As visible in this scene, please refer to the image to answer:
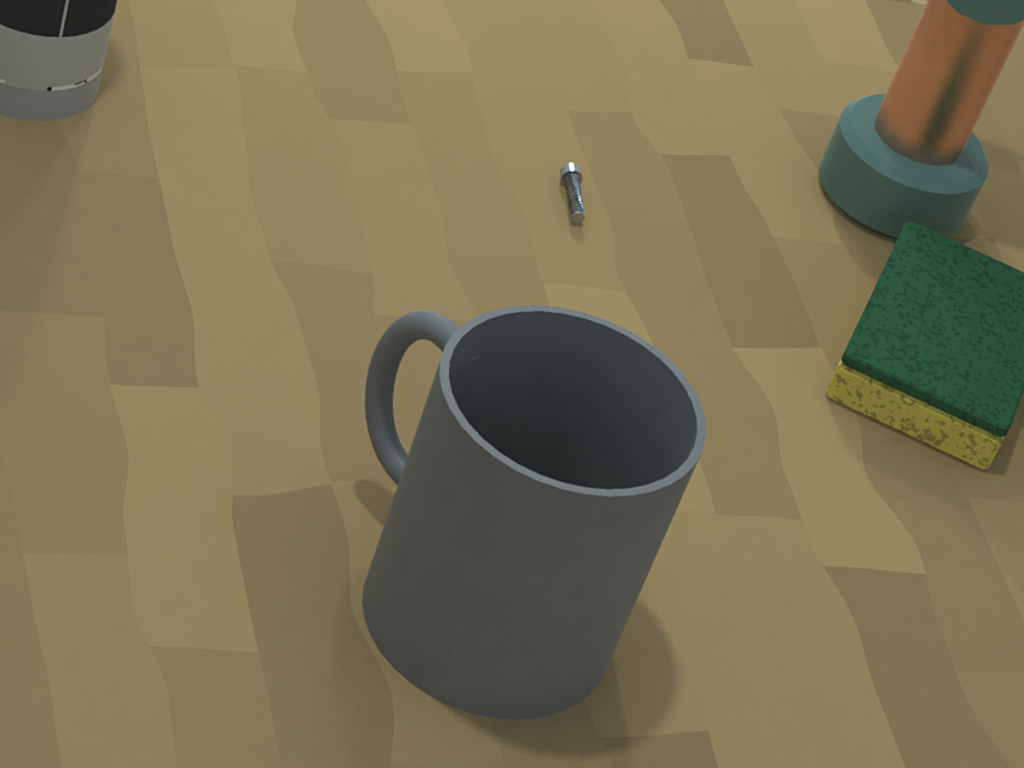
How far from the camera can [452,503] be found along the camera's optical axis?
813mm

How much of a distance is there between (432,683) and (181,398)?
0.506 feet

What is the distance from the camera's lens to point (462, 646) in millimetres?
839

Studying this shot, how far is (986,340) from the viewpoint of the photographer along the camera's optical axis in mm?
1053

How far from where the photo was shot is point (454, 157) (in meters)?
1.090

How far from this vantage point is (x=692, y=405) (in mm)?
838

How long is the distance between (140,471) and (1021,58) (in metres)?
0.579

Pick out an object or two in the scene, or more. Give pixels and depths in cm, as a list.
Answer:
- mug [505,539]: 80.7 cm

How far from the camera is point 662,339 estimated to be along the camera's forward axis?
40.78 inches

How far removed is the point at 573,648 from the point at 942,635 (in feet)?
0.574

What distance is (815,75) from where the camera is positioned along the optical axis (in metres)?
1.220

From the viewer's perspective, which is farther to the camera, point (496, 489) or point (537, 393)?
point (537, 393)

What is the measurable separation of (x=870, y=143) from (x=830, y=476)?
0.189 m

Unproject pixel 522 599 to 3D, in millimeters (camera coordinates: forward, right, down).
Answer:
(821, 3, 69)

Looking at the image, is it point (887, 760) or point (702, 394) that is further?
point (702, 394)

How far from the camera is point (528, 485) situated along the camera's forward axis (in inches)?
31.17

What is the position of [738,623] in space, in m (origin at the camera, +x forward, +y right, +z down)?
(0.924, 0.081, 0.086)

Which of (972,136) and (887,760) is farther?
(972,136)
